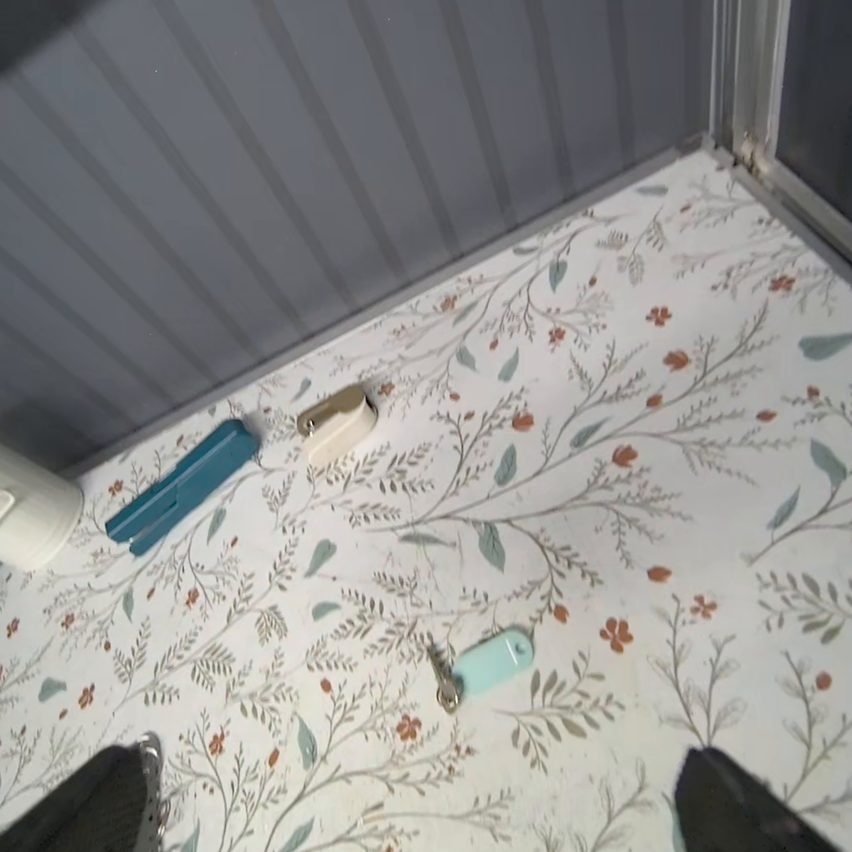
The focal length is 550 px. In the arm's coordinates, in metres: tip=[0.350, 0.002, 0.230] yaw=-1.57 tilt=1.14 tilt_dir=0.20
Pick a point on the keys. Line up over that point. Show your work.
Keys: at (491, 656)
Going straight down, the gripper lands at: (590, 849)
Error right in the picture ~ -0.038 m
Error up in the picture ~ 0.088 m
Picture right, in the arm's axes = (cos(yaw), sin(yaw)) = (cos(-1.57), sin(-1.57)) = (0.001, -1.000)
Picture up, in the arm's axes = (-sin(yaw), cos(yaw)) = (1.000, 0.001)
Move = error right * picture right + error up * picture up = -0.038 * (0.001, -1.000) + 0.088 * (1.000, 0.001) = (0.088, 0.038) m
Target = tip + move = (0.350, 0.002) + (0.088, 0.038) = (0.438, 0.040) m
Distance to move = sqrt(0.088**2 + 0.038**2) = 0.096 m
Lined up already (within 0.02 m)? 0.096 >= 0.02, so no
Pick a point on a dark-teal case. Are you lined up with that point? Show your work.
Dark-teal case: at (181, 485)
Going straight down, the gripper lands at: (590, 849)
Error right in the picture ~ -0.287 m
Error up in the picture ~ 0.249 m
Picture right, in the arm's axes = (cos(yaw), sin(yaw)) = (cos(-1.57), sin(-1.57)) = (0.001, -1.000)
Picture up, in the arm's axes = (-sin(yaw), cos(yaw)) = (1.000, 0.001)
Move = error right * picture right + error up * picture up = -0.287 * (0.001, -1.000) + 0.249 * (1.000, 0.001) = (0.249, 0.287) m
Target = tip + move = (0.350, 0.002) + (0.249, 0.287) = (0.599, 0.289) m
Distance to move = sqrt(0.249**2 + 0.287**2) = 0.380 m
Lined up (within 0.02 m)? 0.380 >= 0.02, so no
